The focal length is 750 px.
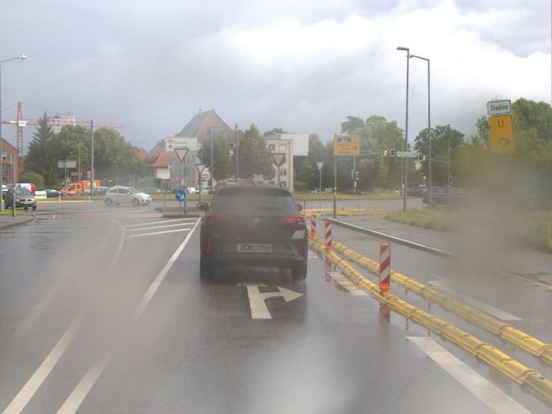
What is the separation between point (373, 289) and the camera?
11.0m

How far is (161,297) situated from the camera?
1136 cm

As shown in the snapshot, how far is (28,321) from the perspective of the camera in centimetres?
854

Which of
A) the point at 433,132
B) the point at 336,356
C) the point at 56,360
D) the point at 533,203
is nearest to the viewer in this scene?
the point at 56,360

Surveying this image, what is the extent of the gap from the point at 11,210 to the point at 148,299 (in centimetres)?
4246

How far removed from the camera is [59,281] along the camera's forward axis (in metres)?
12.3

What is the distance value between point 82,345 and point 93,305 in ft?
8.72

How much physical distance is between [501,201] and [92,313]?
116ft

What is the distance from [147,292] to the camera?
35.1 ft

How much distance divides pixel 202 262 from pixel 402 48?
93.6 feet

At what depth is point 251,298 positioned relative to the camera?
36.5 feet

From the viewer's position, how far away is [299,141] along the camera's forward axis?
141 feet

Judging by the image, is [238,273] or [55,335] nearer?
[55,335]

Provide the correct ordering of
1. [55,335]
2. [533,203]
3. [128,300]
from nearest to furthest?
[55,335] → [128,300] → [533,203]

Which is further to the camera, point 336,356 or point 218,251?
point 218,251

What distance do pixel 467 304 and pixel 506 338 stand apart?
5.27 ft

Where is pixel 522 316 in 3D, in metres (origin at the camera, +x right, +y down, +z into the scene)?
(2.96, 1.26, 9.16)

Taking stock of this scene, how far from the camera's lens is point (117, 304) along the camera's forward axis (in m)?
9.75

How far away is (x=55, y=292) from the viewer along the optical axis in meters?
10.9

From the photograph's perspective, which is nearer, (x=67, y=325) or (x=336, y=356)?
(x=67, y=325)

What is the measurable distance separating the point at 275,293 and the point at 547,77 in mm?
10480

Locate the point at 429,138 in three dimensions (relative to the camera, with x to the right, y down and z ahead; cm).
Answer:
(393, -168, 1928)

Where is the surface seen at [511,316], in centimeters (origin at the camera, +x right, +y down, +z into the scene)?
(282, 125, 913)
